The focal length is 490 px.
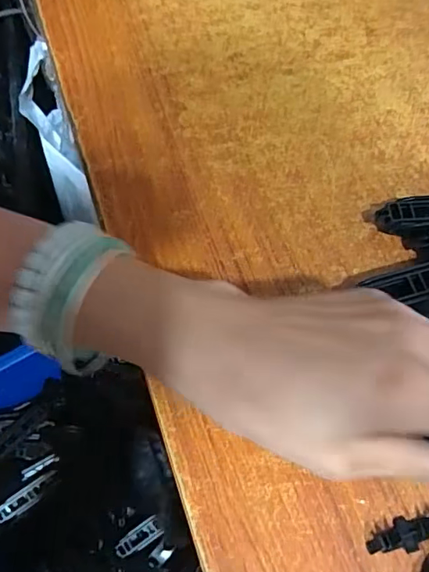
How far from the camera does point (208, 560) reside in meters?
0.208

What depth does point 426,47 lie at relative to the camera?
1.158ft

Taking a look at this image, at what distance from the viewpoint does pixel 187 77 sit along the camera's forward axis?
13.27 inches

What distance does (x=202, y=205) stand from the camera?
0.291m

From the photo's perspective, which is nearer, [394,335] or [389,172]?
[394,335]

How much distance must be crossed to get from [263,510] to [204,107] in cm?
24.4

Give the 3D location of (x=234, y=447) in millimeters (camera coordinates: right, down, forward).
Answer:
(10, 76, 229)

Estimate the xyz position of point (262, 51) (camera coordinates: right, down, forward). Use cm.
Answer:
(3.5, -16.3, 35.1)

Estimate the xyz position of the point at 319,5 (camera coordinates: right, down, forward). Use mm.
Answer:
(79, -208, 372)

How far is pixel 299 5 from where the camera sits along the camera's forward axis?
373 millimetres

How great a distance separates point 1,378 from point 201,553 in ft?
1.512

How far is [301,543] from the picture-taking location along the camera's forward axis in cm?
21.0

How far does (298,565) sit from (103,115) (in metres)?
0.276

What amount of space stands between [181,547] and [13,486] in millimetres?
204

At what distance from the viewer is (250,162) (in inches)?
12.03

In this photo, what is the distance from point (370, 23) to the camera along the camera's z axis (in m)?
0.363

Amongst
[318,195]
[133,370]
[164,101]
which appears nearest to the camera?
[318,195]

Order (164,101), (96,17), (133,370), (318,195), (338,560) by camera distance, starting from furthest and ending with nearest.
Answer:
(133,370)
(96,17)
(164,101)
(318,195)
(338,560)

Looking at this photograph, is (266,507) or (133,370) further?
(133,370)

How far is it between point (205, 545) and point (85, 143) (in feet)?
0.773

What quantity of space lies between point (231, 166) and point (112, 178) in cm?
7.1

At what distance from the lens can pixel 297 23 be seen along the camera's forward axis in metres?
0.364

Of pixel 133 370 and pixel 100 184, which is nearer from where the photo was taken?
pixel 100 184
